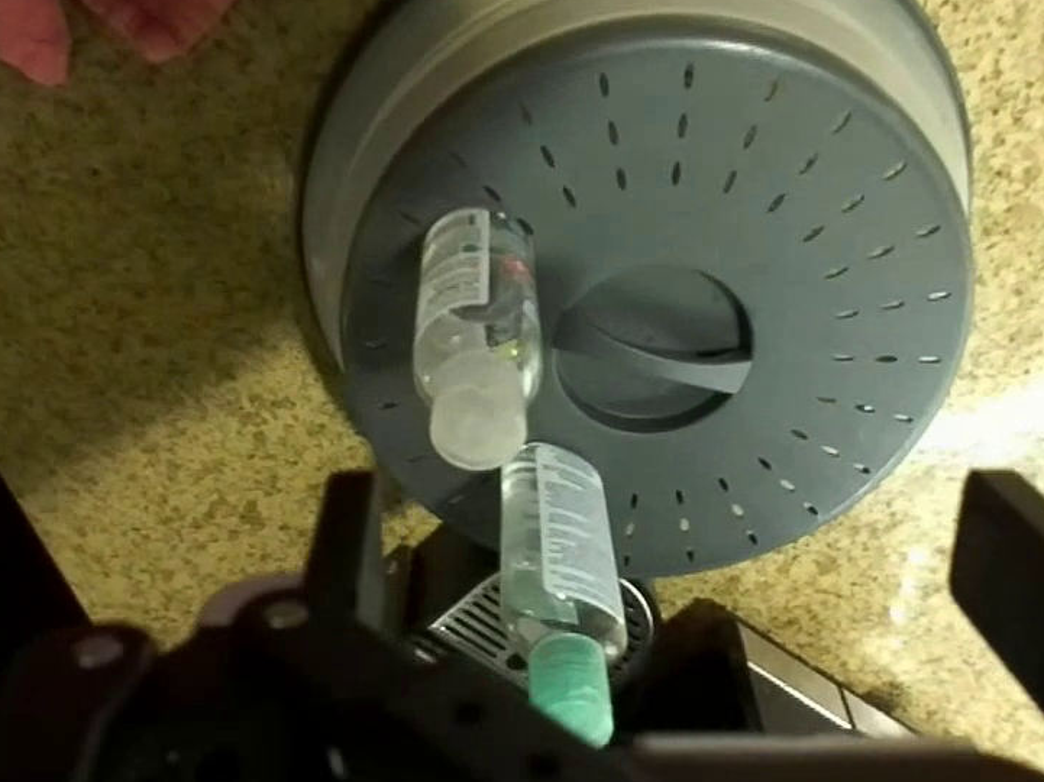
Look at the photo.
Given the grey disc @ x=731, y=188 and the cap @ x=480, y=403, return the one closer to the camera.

the cap

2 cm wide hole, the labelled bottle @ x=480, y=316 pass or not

no

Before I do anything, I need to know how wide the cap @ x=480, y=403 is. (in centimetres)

2.3 cm

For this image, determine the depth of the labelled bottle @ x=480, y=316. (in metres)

0.272 m

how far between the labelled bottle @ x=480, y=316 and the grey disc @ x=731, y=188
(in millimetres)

102 mm

